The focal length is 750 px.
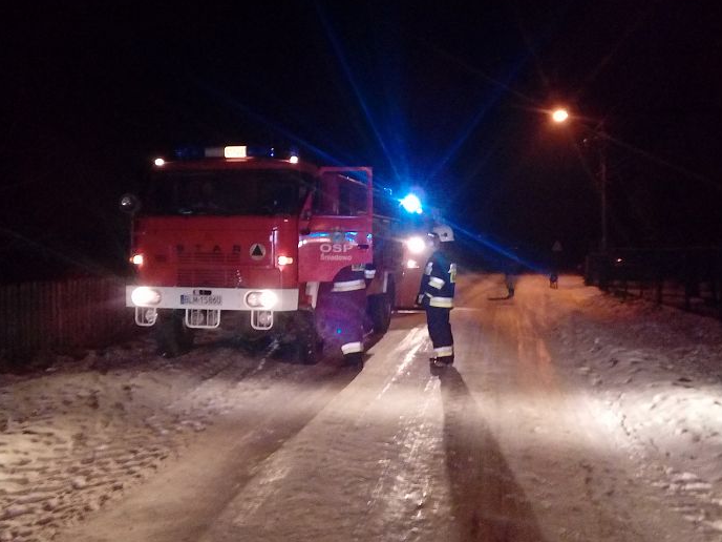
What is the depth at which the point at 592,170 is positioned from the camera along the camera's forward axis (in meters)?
27.6

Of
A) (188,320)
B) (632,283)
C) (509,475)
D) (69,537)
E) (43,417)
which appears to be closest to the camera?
(69,537)

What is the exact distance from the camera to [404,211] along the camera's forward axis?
1761 cm

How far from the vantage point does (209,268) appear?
1036cm

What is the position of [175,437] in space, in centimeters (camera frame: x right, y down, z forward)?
(-181, 163, 742)

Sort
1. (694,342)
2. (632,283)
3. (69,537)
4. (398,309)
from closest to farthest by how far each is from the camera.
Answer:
(69,537) → (694,342) → (398,309) → (632,283)

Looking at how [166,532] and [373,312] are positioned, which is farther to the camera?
[373,312]

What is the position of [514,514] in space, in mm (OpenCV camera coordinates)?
(1094, 1728, 5364)

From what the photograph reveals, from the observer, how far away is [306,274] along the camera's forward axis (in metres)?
10.5

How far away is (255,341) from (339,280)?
2.69 meters

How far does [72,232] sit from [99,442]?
13.6 m

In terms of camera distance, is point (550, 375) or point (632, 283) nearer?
point (550, 375)

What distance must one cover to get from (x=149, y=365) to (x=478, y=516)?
6840 millimetres

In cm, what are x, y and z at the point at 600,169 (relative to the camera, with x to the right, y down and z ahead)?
(833, -352, 2601)

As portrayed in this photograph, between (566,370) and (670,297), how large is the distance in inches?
405

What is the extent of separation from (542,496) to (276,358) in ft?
21.4

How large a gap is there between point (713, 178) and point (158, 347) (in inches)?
809

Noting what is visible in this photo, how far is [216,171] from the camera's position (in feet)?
34.9

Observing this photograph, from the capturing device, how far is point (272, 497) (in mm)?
5688

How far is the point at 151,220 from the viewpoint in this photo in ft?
34.8

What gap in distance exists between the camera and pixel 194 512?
545 cm

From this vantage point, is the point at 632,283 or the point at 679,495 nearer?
the point at 679,495

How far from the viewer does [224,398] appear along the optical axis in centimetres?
908
